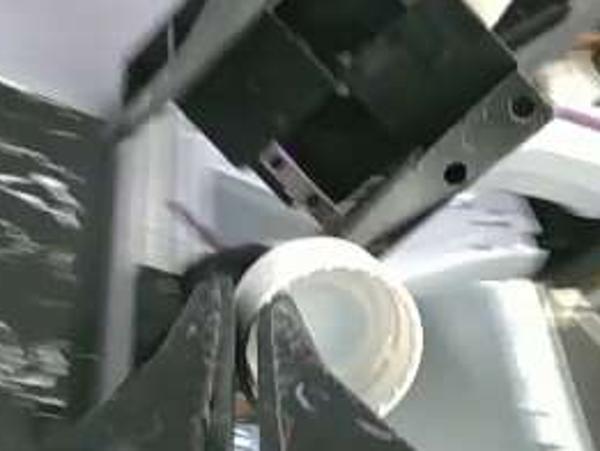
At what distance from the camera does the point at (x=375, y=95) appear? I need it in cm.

about 32.2 cm

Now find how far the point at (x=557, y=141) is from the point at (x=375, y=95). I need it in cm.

about 24.3 cm

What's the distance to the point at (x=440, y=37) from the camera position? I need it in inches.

about 12.3 in

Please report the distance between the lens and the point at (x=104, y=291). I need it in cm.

about 73.3 cm

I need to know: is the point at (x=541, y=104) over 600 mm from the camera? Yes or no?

no

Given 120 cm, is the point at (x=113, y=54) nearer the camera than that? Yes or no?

yes

